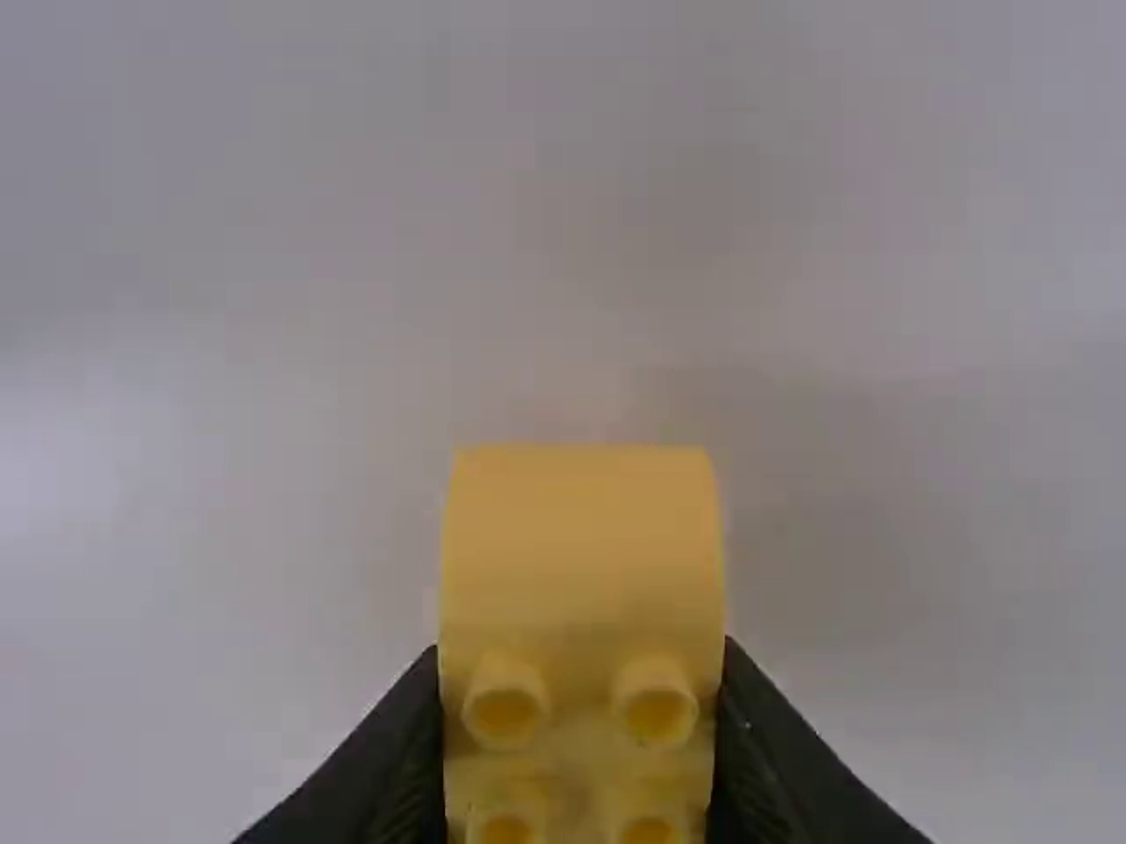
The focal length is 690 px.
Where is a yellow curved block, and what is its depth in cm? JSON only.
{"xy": [581, 637], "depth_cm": 7.5}
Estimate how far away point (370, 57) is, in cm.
10.3
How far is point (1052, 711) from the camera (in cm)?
12.2
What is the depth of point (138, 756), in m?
0.139
